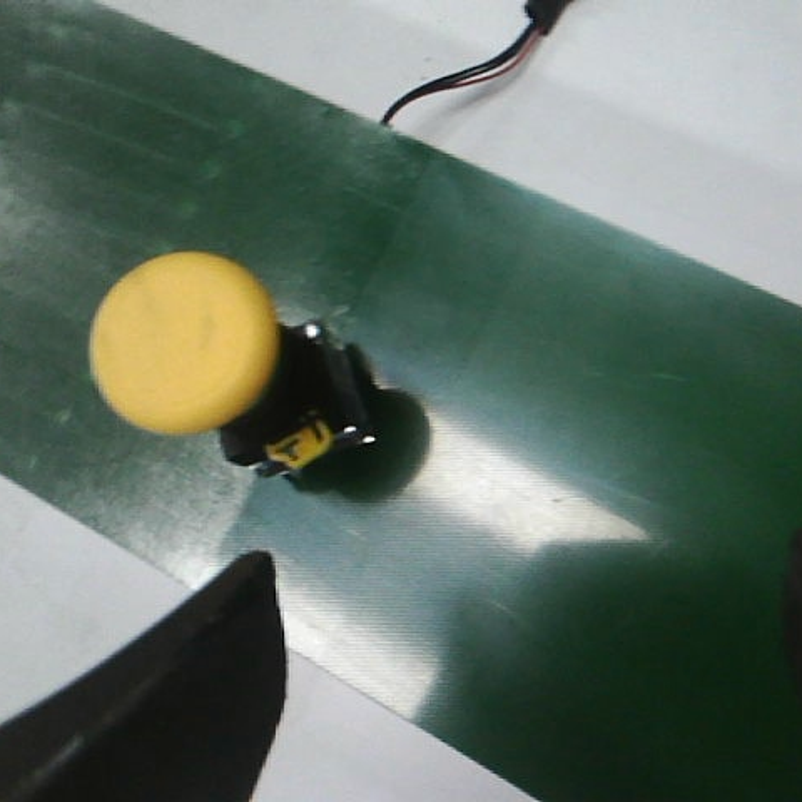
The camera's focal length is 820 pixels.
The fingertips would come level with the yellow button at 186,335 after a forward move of 47 millimeters.
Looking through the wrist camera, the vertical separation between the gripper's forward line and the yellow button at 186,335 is 26 millimeters up.
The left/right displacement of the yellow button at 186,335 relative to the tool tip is 66 millimeters to the left.
